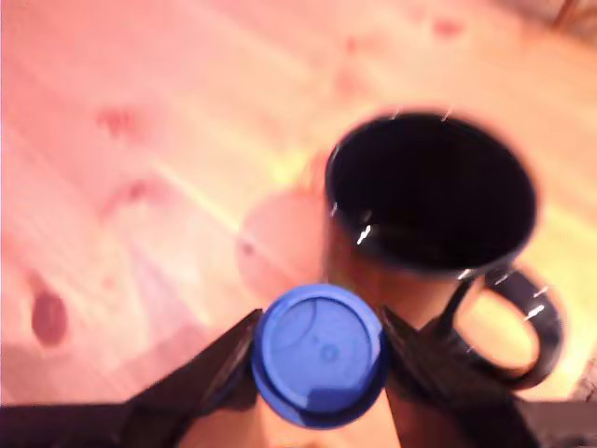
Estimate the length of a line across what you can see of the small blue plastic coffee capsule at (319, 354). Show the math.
Real span ≈ 3.5 cm
Opposite edges: (319, 284), (319, 428)
Span in the image = 428 - 284 = 144 px
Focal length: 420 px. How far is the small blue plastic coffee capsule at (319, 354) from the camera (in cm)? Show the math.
Distance = focal length * real span / span in the image = 420 * 3.5 / 144 = 10.2 cm
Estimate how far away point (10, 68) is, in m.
0.344
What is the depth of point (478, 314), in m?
0.236
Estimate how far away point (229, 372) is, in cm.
9.1
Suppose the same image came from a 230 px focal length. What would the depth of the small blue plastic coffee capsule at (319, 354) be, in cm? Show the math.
Distance = focal length * real span / span in the image = 230 * 3.5 / 144 = 5.6 cm
